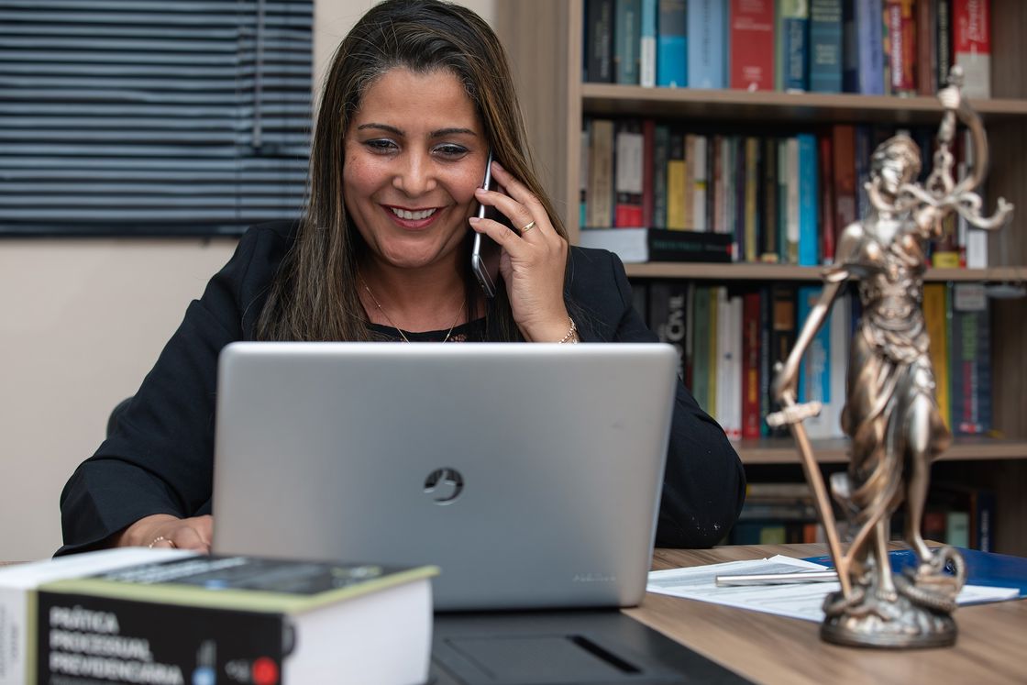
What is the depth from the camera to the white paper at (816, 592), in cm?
100.3
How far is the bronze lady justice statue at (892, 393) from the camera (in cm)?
78.1
